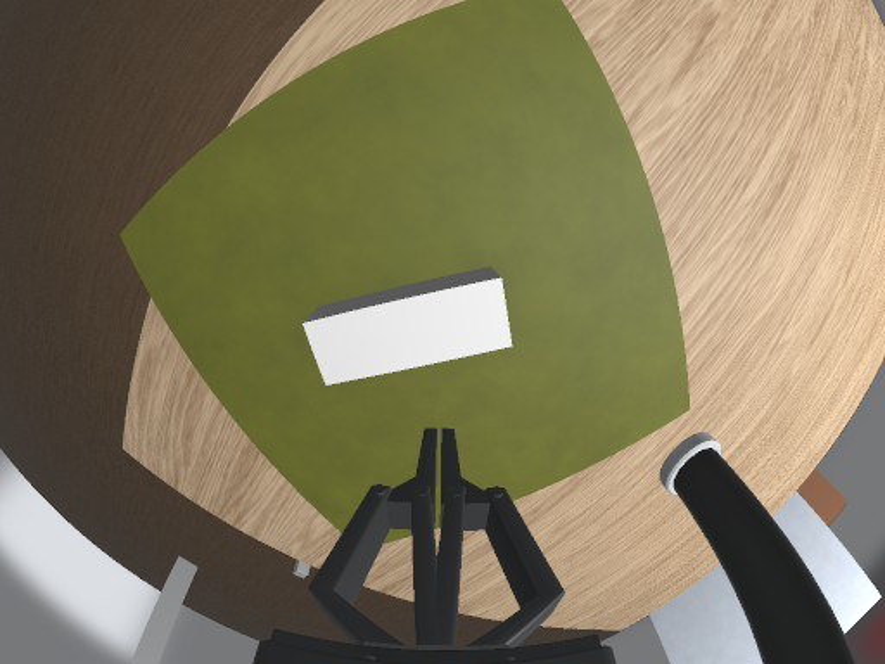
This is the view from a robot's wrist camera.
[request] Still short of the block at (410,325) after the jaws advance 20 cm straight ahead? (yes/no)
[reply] No.
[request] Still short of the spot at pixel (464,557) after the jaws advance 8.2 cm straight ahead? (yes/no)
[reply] Yes.
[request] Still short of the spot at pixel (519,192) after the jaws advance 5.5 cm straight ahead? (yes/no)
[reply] Yes.
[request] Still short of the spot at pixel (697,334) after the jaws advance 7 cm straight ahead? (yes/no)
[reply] Yes.
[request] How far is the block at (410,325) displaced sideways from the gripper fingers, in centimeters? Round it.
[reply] From here, 2 cm to the left.
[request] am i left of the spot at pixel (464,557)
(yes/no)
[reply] Yes.
